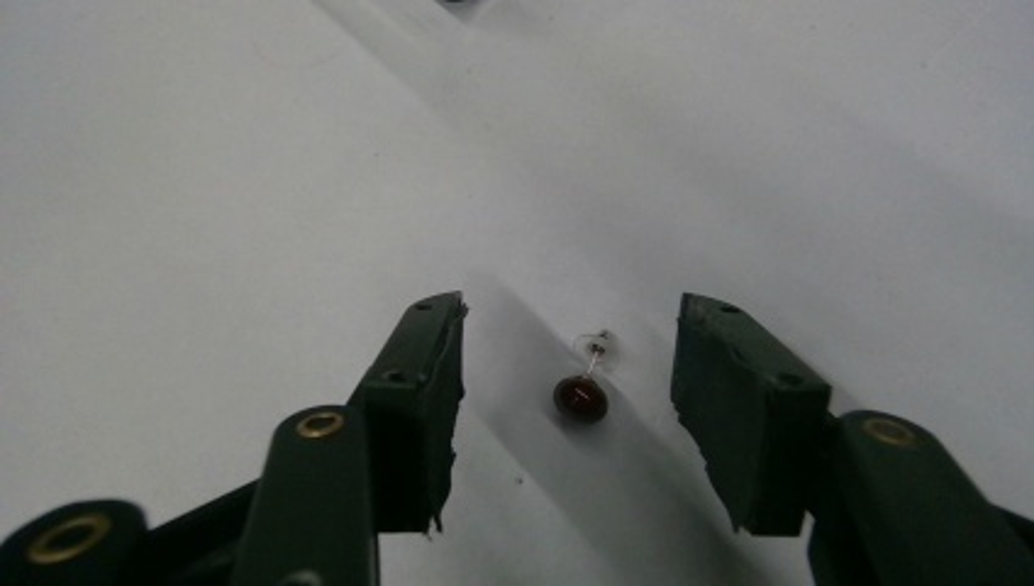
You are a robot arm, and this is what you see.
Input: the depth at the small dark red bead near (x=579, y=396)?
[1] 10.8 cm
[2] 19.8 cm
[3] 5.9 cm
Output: 1
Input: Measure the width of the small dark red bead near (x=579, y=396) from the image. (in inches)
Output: 0.4 in.
